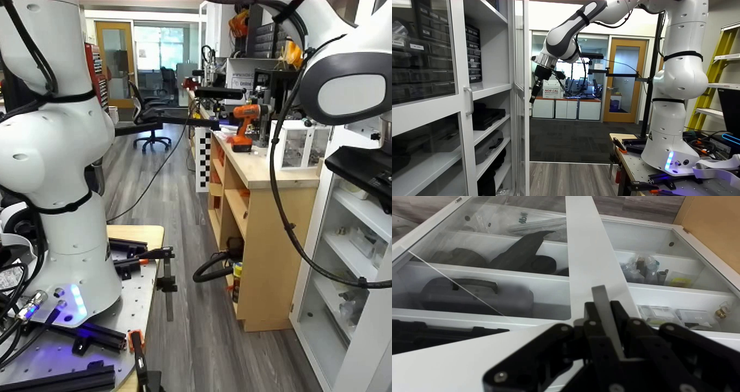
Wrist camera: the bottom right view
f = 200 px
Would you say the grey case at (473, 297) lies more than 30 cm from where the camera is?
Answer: Yes
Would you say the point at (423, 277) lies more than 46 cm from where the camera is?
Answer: Yes
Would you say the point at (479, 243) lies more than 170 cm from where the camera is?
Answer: No
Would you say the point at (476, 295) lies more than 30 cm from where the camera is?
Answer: Yes
